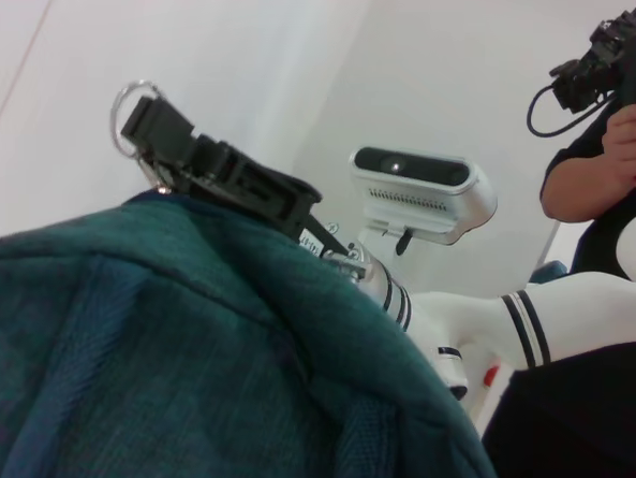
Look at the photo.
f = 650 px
Prompt: What depth would a depth sensor at the camera report for the surface at (470,9)?
Response: approximately 4.9 ft

Prompt: Guess how far the surface at (241,35) is from the lens.
Response: approximately 3.1 ft

Prompt: Is the surface at (213,132) more in the foreground than the surface at (372,126)?
Response: yes

Prompt: distance camera the surface at (376,101)
Response: approximately 4.9 ft

Prompt: i need the depth for the surface at (408,23)
Response: approximately 4.9 ft

Prompt: the surface at (550,226) further than 3 ft from cam
Response: yes

Prompt: Taking depth into account, what's the distance between the surface at (213,132) and the surface at (372,126)?
Response: approximately 1.9 ft

